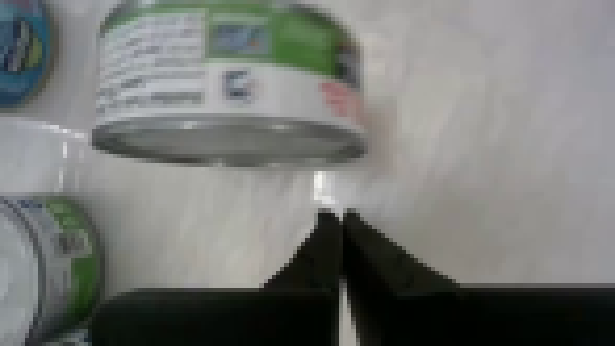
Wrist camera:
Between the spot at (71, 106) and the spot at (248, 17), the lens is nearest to the spot at (248, 17).
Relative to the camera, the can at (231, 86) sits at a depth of 2.5 in.
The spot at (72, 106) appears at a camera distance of 7.0 in.
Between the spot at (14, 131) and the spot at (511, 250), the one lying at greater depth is the spot at (14, 131).
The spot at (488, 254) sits 5.0 in from the camera.
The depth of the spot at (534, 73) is 4.9 in.
